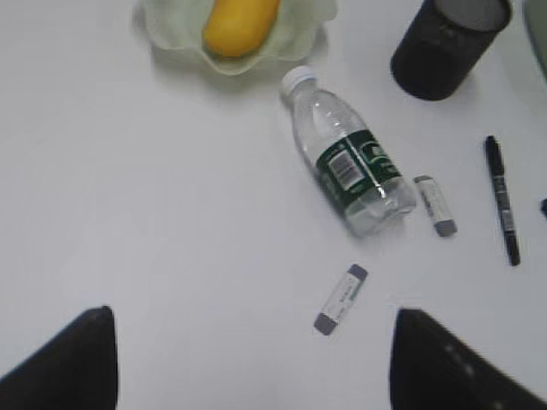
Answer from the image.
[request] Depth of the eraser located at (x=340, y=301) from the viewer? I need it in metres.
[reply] 0.467m
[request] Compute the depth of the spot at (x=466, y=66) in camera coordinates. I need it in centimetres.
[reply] 56.1cm
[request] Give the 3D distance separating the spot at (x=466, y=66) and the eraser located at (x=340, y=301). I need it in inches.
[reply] 10.7in
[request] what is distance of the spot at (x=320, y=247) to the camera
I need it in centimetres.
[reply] 49.7cm
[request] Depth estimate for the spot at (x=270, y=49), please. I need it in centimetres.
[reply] 57.4cm
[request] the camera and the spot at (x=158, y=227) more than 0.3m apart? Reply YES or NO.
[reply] YES
